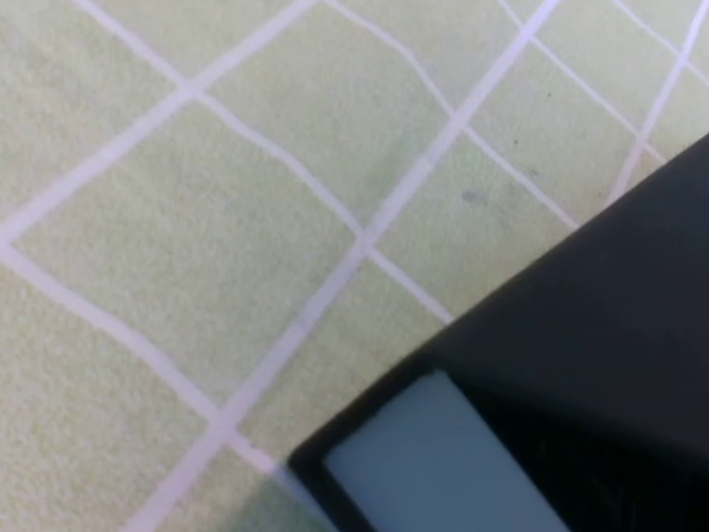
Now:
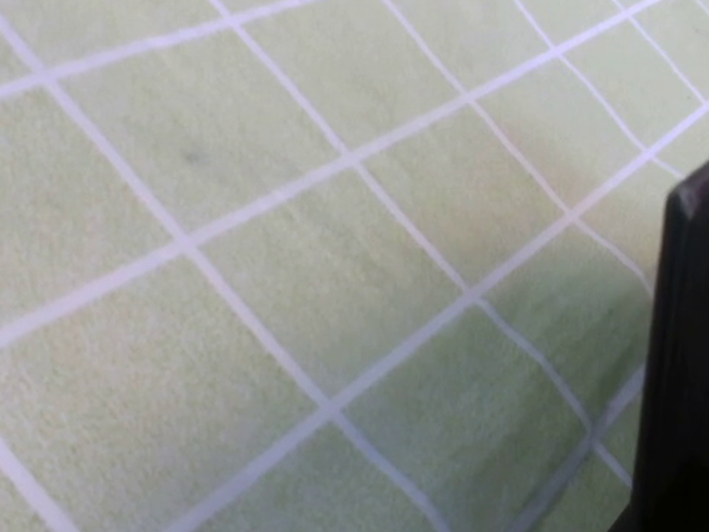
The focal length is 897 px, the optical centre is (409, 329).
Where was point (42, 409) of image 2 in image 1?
out of view
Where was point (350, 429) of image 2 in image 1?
[26, 266]
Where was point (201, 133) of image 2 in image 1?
out of view
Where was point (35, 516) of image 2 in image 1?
out of view
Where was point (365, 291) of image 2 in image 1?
[35, 92]
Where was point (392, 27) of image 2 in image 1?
out of view
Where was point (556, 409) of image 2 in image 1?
[314, 214]
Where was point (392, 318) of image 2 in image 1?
[78, 123]
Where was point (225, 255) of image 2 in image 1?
out of view
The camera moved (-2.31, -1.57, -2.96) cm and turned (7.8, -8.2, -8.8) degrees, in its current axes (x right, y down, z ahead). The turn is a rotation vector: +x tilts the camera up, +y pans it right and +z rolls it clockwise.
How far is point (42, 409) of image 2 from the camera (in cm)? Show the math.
Match in image 1: out of view, so can't triangulate
Depth ≈ 13.6 cm
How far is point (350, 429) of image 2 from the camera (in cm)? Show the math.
Match in image 1: (26, 266)
Lens distortion: small
With the camera's turn undone = (26, 266) rotated by (-7.8, 8.2, 8.8) degrees = (175, 343)
Shift in x = 175 - 350 = -175 px
Pixels from centre = 175 - 409 = -234 px
Depth = (focal length * move right - pixels from centre * move ahead) / shift = (897 * (-2.31) - (-234) * (-2.96)) / (-175) = (-2072.07 - 692.64) / (-175) = -2764.71 / (-175) = 15.8 cm
